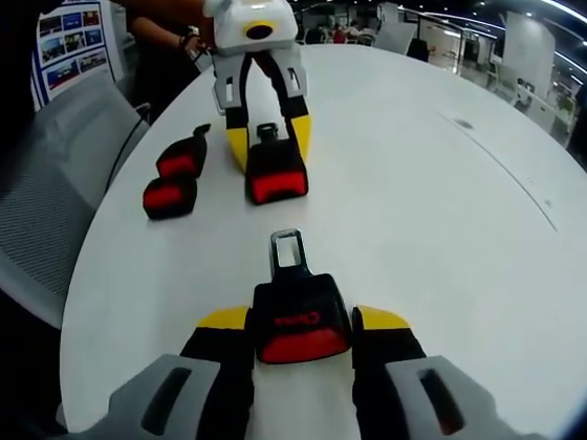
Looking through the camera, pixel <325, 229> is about seventeen centimetres away.
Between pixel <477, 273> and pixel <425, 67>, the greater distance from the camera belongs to pixel <425, 67>.
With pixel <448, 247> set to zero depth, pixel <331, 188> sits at six centimetres.
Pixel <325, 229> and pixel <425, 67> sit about one hundred six centimetres from each other.
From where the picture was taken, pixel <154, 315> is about thirteen centimetres away.
